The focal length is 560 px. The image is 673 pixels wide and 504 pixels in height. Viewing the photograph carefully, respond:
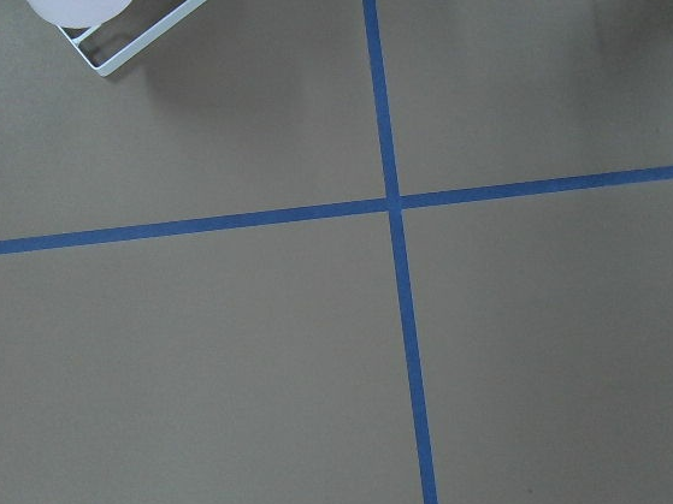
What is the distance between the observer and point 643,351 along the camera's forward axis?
1.359 feet

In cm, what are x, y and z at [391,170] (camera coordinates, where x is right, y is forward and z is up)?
(4.1, 41.9, 6.1)

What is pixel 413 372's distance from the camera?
16.18 inches

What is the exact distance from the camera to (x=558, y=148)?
1.384ft

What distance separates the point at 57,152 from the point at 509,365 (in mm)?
371

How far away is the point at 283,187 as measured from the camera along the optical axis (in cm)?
41.7

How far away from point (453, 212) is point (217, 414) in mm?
229

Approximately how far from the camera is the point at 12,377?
1.334 feet

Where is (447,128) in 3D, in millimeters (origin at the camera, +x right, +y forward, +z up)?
(83, 422, 93)

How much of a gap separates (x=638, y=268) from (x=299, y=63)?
11.68 inches

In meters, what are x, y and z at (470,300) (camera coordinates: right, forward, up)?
(0.099, 0.415, -0.036)

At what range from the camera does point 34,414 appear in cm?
40.5

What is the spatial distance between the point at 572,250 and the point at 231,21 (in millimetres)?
309

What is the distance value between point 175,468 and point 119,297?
131 mm

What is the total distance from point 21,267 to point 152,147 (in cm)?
13.1

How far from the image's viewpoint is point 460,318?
1.358 ft

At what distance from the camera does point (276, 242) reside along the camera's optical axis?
415 millimetres

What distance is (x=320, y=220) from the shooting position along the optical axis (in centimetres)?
41.6
